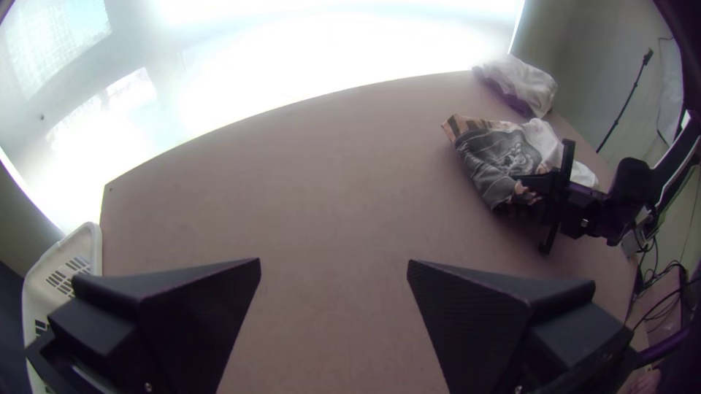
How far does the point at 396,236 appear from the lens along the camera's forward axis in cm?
30.0

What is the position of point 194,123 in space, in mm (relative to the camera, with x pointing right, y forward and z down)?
(-324, 509, -185)

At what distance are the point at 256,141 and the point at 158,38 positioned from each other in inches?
12.55

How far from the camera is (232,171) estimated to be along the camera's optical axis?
361mm

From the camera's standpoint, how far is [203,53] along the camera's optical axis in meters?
0.41

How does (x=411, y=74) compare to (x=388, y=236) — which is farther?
(x=411, y=74)

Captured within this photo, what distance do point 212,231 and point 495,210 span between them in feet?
1.31

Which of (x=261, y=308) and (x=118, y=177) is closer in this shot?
(x=261, y=308)

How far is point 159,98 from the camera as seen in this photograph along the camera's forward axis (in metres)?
0.42

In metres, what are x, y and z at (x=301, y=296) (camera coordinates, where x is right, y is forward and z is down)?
(-0.034, 0.256, 0.102)

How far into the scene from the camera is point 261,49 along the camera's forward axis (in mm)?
468

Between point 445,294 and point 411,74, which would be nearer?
point 445,294

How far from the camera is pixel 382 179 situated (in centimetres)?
35.2

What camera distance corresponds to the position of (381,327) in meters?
0.24

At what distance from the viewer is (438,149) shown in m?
0.39

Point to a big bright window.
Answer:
(307,66)

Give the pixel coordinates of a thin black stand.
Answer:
(624, 110)

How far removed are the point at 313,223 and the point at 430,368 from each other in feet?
0.72

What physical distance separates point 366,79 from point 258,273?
23.03 inches
